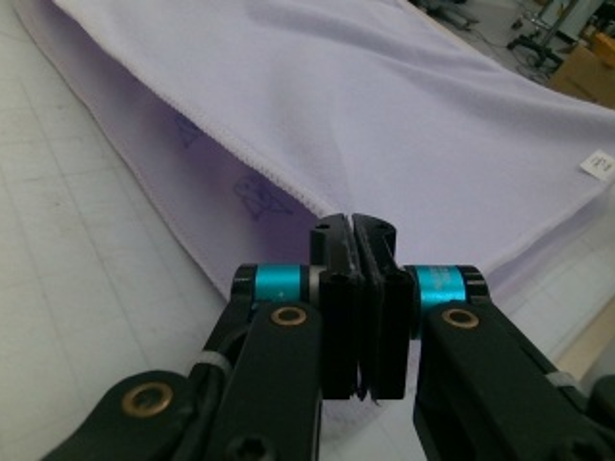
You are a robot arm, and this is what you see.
* **measured distance the point at column 208, row 258 to the towel at column 400, row 116:** 17 centimetres
* **nearer of the point at column 208, row 258 and the towel at column 400, row 116:** the point at column 208, row 258
* **range to the point at column 133, row 289:** 15 centimetres
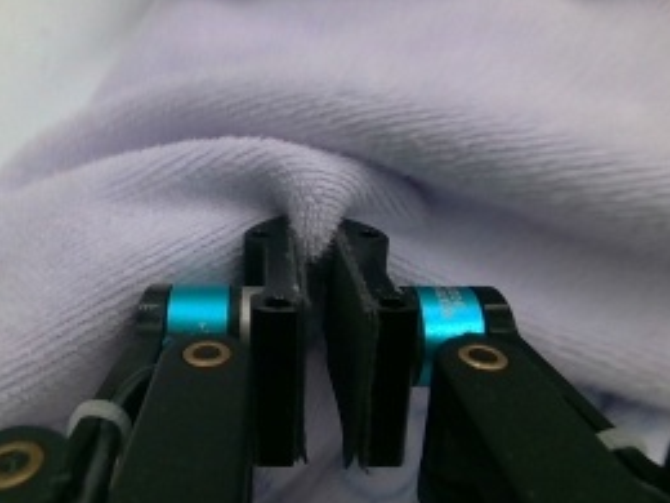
* **measured distance the point at column 485, row 179 to the lavender towel at column 377, row 125:** 2 centimetres
* **nearer of the point at column 498, row 383 and the lavender towel at column 377, row 125:** the point at column 498, row 383
* **range to the point at column 88, row 236:** 9 centimetres
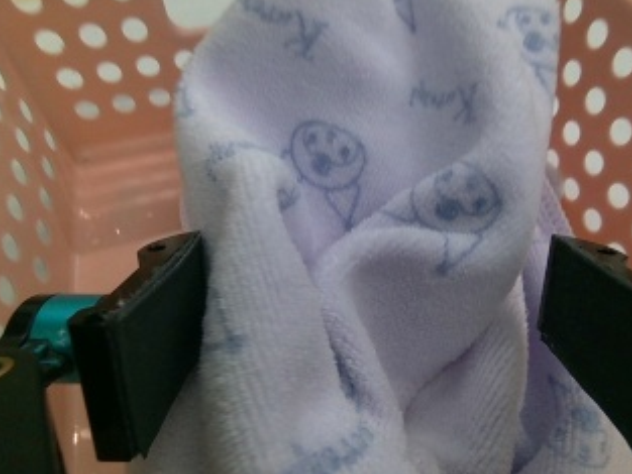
* **measured distance the point at column 429, row 124 to the point at column 103, row 162:** 16 centimetres
* **nearer of the point at column 318, row 434 and the point at column 429, row 124:** the point at column 318, row 434
* **range to the point at column 423, row 392:** 10 centimetres
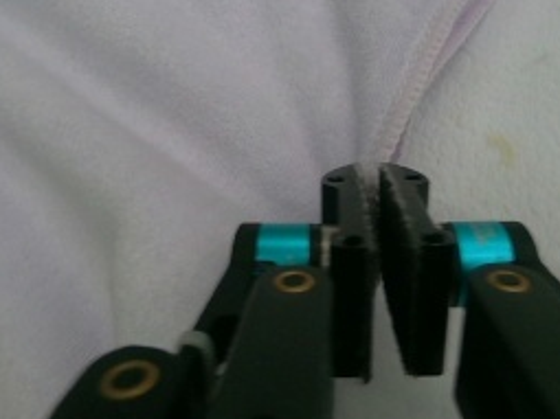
* **measured distance the towel at column 128, row 91 to the point at column 176, row 106:** 2 centimetres
* **nearer of the point at column 429, row 332 and the point at column 16, row 172:** the point at column 429, row 332
* **range to the towel at column 128, row 91:** 15 centimetres
